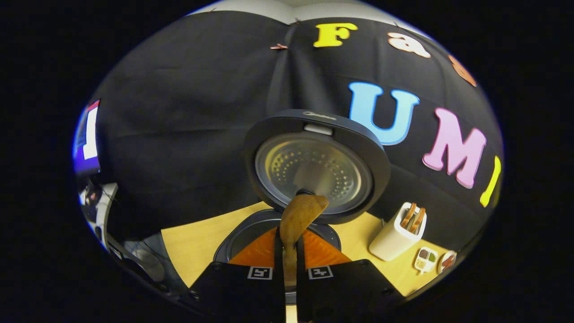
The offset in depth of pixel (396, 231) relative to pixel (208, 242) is -60 mm.
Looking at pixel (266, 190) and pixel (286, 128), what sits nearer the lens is pixel (286, 128).
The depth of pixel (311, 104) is 668 mm.
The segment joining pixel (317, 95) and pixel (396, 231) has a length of 728 mm.
